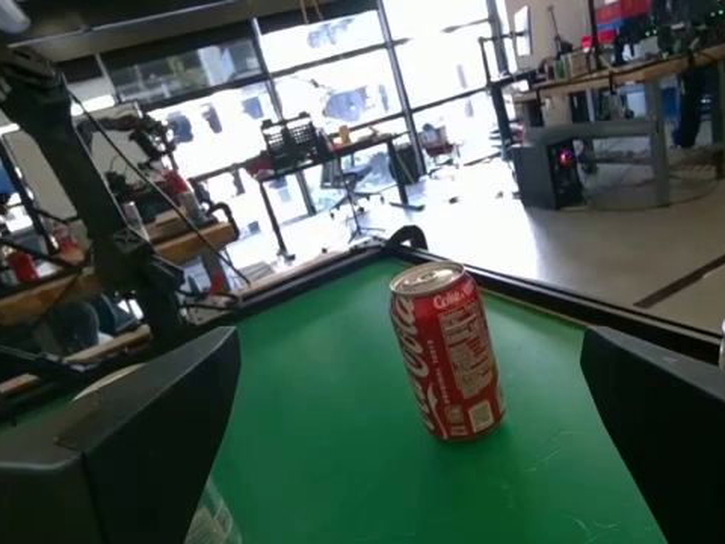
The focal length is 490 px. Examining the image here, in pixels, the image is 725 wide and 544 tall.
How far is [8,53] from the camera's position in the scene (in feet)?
1.872

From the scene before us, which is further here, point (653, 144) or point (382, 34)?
point (382, 34)

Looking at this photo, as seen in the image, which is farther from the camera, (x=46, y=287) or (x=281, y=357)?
(x=46, y=287)

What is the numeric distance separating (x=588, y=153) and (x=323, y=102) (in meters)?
2.278

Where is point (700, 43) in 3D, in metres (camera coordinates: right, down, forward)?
(2.099, -1.422, 2.936)

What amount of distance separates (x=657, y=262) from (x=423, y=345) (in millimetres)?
2339

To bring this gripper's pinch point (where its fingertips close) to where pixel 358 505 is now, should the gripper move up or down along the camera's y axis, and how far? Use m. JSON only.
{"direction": "down", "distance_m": 0.133}

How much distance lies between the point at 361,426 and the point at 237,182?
3.788 metres

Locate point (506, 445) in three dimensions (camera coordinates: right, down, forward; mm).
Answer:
(98, 117, 327)

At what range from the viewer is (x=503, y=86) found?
4.116 m

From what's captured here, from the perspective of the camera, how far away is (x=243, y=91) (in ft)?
13.830

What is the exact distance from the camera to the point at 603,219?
113.90 inches

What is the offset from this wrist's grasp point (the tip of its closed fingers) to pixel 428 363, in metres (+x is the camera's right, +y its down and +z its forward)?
(0.029, 0.041, 0.212)

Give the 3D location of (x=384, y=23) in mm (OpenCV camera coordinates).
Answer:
(203, -2256, 4430)

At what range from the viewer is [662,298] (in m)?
1.954

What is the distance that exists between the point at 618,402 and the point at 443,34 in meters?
5.003

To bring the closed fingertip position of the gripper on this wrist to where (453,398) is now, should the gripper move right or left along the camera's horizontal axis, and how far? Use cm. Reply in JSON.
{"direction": "right", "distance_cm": 4.7}

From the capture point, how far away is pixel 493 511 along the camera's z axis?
0.922 feet

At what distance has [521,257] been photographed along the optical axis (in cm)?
271.1

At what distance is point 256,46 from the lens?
4.228m

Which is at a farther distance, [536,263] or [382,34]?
[382,34]

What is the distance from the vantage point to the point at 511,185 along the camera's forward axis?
4021mm

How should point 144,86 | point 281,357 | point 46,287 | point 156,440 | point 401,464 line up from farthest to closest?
point 144,86, point 46,287, point 281,357, point 401,464, point 156,440

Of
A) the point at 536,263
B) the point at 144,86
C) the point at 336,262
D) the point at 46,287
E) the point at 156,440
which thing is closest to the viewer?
the point at 156,440

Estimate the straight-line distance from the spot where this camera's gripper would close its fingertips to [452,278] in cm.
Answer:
21.1

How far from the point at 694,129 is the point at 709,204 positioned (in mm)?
961

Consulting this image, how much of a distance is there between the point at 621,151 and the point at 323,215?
242.2cm
